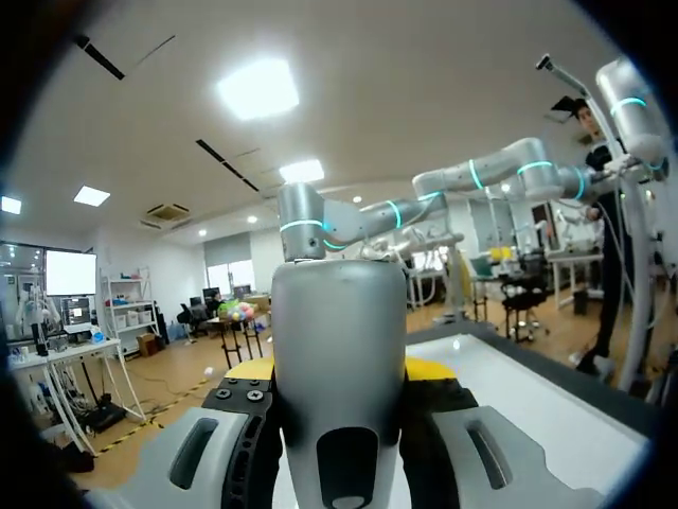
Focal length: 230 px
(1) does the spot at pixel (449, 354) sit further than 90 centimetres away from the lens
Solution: no
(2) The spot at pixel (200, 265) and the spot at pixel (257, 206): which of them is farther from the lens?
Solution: the spot at pixel (200, 265)
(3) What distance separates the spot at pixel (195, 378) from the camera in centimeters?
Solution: 204 centimetres
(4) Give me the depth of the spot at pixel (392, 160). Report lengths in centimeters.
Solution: 323 centimetres
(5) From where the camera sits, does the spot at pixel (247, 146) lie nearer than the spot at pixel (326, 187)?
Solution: yes
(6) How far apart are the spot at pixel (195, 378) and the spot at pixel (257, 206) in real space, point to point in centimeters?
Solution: 322 centimetres
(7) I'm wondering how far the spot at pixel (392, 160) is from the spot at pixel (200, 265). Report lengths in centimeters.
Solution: 520 centimetres
